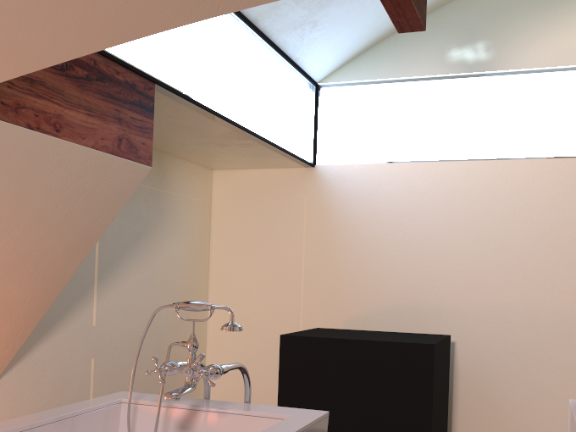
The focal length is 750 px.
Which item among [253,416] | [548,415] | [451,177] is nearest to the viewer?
[253,416]

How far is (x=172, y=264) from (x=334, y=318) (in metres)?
1.22

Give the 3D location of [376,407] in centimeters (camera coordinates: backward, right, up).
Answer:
(-410, 49, -106)

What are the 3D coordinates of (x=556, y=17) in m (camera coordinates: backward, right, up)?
(-5.14, 1.74, 1.28)

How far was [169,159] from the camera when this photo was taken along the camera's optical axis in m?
5.07

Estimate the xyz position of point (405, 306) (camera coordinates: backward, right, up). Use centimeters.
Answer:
(-521, 81, -62)

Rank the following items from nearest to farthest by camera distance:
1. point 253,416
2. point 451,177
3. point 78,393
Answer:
point 253,416, point 78,393, point 451,177

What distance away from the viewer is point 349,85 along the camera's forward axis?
18.1 ft

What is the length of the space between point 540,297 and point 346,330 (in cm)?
126

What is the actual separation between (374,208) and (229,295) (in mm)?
1253

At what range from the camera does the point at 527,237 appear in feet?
16.4

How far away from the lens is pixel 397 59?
5.43 metres

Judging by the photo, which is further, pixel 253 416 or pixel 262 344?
pixel 262 344

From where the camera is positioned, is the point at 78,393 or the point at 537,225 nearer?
the point at 78,393

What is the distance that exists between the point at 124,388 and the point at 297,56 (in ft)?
7.89

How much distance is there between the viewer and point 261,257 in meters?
5.56

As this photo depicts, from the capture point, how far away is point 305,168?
5.53 m

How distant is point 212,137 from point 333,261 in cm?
145

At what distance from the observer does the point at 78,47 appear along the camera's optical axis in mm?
2132

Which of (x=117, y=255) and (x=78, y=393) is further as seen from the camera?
(x=117, y=255)

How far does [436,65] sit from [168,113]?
7.48 feet

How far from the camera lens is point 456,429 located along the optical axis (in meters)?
5.04

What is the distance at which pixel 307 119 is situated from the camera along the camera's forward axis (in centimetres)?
549
